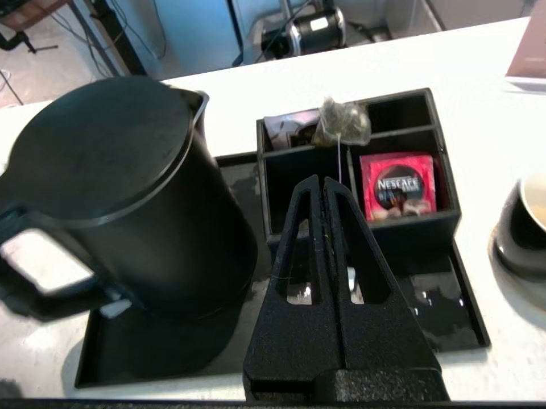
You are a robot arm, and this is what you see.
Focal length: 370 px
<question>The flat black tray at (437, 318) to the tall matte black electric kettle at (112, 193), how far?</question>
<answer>11.2 inches.</answer>
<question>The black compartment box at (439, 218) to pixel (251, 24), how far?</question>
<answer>63.5 inches.</answer>
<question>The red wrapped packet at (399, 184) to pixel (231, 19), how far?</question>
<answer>59.8 inches.</answer>
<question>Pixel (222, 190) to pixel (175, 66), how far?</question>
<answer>65.8 inches.</answer>
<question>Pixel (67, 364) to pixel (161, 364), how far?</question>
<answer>4.0 inches.</answer>
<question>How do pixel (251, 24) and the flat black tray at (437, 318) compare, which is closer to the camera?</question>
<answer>The flat black tray at (437, 318).</answer>
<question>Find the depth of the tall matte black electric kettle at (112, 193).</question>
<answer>8.6 inches.</answer>
